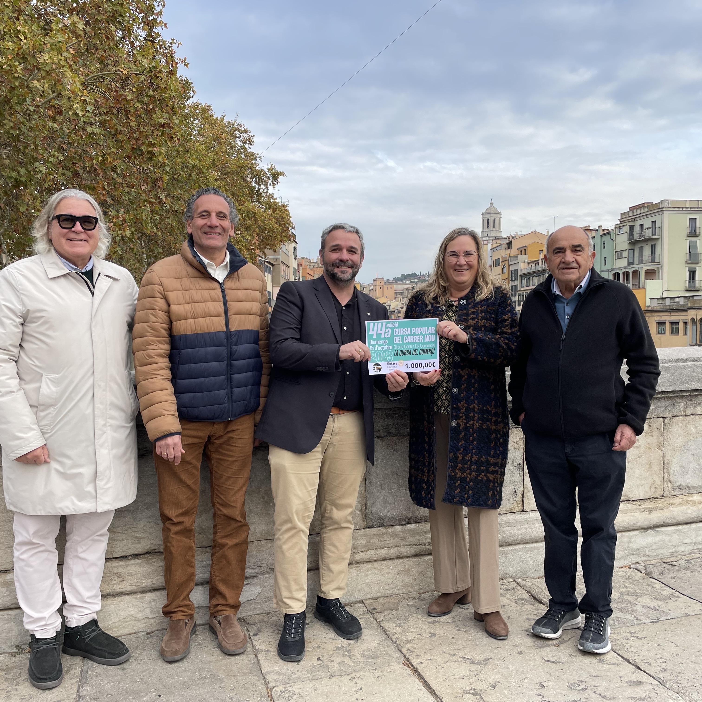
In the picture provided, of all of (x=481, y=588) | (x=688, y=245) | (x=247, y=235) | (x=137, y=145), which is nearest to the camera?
(x=481, y=588)

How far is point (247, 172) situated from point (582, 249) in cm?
2718

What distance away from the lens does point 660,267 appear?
6912 cm

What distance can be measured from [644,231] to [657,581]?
7618 centimetres

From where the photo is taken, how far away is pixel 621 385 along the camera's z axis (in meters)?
3.03

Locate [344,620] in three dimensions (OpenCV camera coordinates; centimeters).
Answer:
(-3, 139, 319)

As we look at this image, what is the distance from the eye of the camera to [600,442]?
2.99 m

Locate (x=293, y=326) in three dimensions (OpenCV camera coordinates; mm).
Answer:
(-284, -121, 3025)

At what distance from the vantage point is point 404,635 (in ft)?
10.5

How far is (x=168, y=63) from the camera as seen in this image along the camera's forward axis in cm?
1102

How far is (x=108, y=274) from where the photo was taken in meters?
2.89

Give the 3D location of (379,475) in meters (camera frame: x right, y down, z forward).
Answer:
(0.17, 0.74, 3.66)

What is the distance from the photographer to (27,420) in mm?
2619

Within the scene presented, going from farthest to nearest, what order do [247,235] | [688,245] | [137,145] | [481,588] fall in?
[688,245], [247,235], [137,145], [481,588]

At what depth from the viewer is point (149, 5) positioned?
11.0 m

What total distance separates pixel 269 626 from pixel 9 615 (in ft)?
4.19

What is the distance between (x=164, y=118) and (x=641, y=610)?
1023 centimetres

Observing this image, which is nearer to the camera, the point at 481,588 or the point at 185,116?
the point at 481,588

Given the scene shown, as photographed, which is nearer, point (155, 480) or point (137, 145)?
point (155, 480)

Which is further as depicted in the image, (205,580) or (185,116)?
(185,116)

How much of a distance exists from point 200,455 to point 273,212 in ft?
89.3

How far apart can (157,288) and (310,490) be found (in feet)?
4.04

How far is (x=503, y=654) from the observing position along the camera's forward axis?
2982mm
